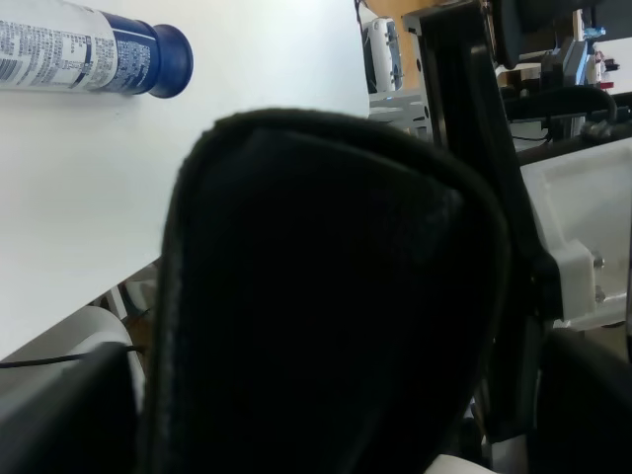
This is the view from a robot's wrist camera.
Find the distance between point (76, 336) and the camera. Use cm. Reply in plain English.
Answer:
In this image, the depth of point (76, 336) is roughly 57.3 cm.
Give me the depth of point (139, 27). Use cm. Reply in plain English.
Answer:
In camera coordinates, point (139, 27) has a depth of 36.2 cm.
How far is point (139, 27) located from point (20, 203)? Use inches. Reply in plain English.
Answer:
The Euclidean distance from point (139, 27) to point (20, 203) measures 4.9 in.
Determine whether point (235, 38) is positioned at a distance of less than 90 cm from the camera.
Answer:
yes
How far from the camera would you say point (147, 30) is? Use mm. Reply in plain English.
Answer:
From where the picture was taken, point (147, 30) is about 369 mm away.
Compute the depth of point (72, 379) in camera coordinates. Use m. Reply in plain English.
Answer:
The range from the camera to point (72, 379) is 0.099 m.
